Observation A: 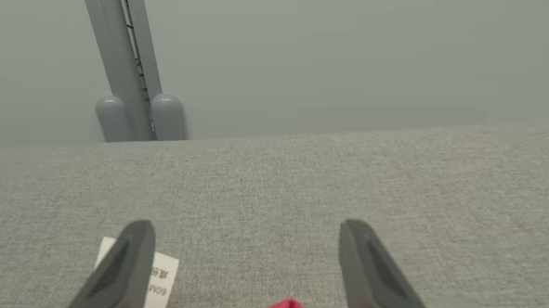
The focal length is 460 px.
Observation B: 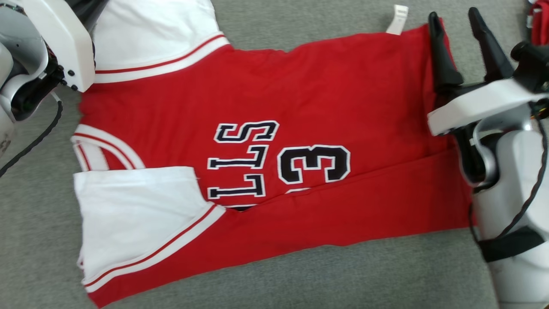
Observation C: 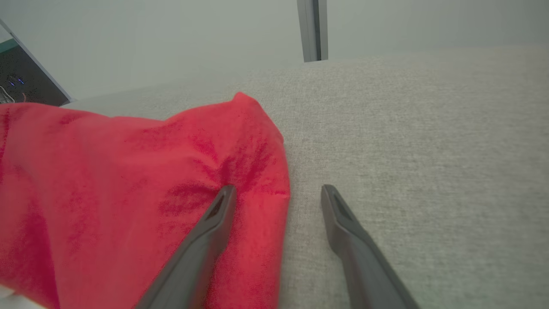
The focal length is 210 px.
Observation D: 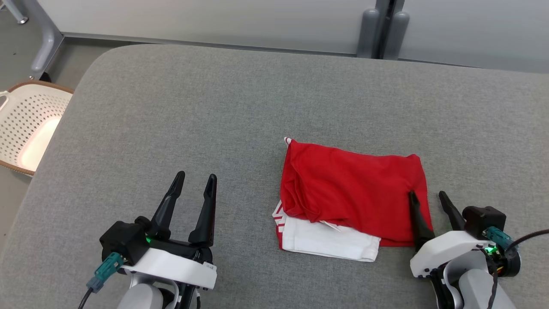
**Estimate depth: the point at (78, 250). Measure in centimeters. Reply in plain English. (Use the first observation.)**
Looking through the camera, the point at (78, 250) is about 18.1 centimeters away.

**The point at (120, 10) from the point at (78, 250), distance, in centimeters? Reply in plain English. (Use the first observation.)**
Measured point to point, the point at (120, 10) and the point at (78, 250) are 40.7 centimeters apart.

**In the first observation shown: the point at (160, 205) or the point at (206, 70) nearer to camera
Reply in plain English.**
Looking at the point at (160, 205) and the point at (206, 70), what sits nearer the lens is the point at (160, 205).

